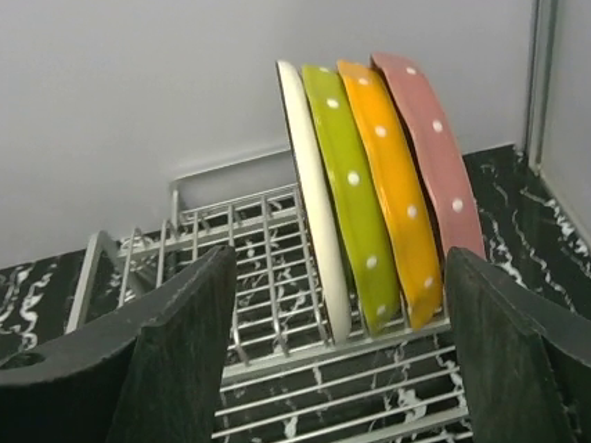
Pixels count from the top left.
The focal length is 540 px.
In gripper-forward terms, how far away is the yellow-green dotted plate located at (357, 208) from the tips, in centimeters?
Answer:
10.5 cm
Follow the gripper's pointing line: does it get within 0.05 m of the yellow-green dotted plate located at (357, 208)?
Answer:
no
